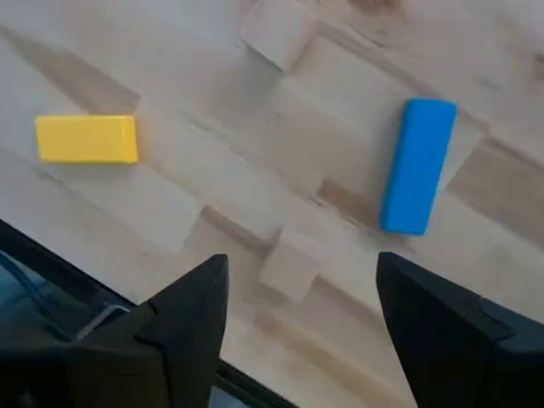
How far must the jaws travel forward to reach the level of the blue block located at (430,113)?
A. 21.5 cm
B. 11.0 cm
B. 11.0 cm

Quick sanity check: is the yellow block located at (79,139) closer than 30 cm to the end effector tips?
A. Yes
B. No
A. Yes

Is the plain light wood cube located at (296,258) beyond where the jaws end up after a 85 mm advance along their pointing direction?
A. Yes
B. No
A. Yes

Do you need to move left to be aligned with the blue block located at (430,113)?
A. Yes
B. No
B. No

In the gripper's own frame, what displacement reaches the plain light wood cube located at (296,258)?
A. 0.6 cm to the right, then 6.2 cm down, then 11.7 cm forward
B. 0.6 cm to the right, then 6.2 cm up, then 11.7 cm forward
A. 0.6 cm to the right, then 6.2 cm down, then 11.7 cm forward

